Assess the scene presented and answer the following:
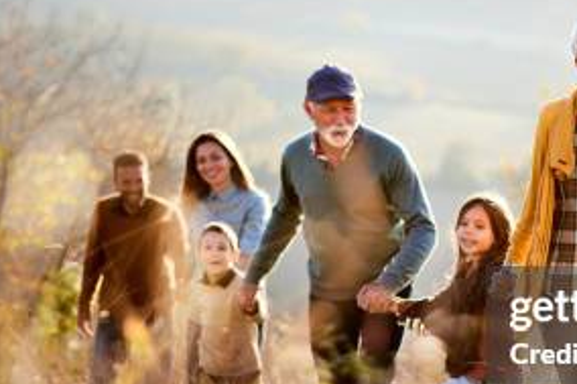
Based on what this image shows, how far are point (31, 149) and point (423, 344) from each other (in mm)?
23010

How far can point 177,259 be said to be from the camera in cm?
736

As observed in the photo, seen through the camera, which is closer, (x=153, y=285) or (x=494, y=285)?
(x=494, y=285)

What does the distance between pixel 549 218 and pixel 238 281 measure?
1911 mm

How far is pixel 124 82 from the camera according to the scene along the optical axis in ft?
102

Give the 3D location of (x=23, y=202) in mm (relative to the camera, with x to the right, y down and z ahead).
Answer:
(-5883, 226, 29418)

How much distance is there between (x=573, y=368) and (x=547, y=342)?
0.15m

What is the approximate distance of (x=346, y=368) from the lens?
5509 mm

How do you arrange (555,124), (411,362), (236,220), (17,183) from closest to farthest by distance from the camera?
(555,124)
(236,220)
(411,362)
(17,183)

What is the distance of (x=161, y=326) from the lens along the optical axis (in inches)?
278

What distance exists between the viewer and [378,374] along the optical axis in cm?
544

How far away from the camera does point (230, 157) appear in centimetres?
703

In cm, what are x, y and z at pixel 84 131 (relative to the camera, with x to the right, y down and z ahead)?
(-452, -135, 2923)

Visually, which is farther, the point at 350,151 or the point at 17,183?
the point at 17,183

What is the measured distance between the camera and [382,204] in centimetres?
545

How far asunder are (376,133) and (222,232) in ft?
3.77

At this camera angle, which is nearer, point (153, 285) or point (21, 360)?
point (21, 360)

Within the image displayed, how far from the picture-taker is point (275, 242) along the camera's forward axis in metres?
5.86

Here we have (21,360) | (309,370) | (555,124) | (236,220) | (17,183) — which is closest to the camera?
(21,360)

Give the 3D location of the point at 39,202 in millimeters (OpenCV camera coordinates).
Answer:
(-5680, 232, 30235)

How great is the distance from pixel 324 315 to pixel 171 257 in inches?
76.3

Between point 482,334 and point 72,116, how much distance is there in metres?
24.5

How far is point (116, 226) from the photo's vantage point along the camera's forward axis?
7.24m
